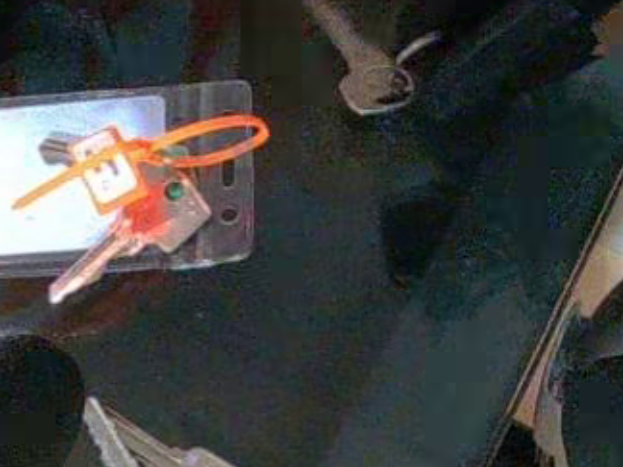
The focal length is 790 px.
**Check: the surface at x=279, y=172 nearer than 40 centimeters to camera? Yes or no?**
Yes.

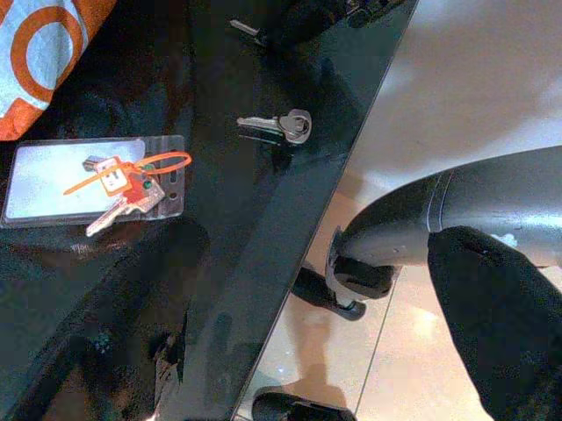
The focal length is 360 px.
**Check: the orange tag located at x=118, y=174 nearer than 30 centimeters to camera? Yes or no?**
Yes.

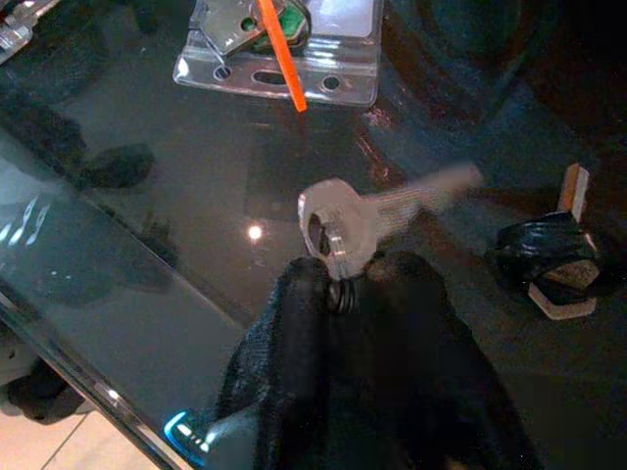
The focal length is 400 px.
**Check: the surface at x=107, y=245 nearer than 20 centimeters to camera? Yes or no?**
Yes.

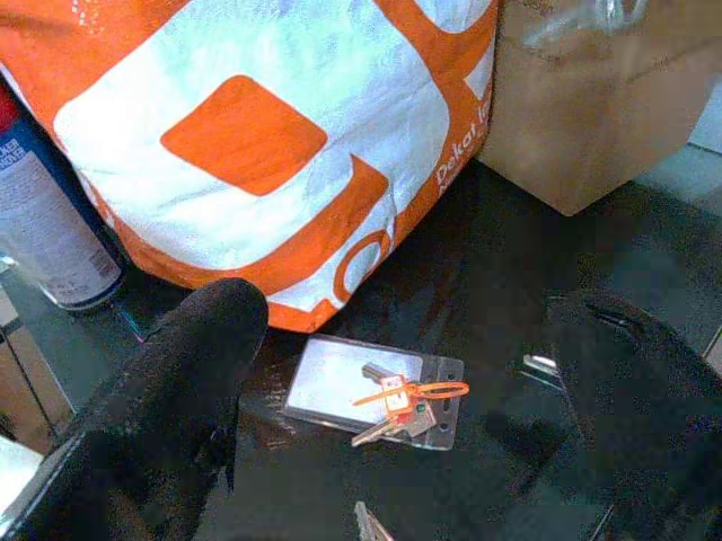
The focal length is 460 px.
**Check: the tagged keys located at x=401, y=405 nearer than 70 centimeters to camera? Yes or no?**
Yes.

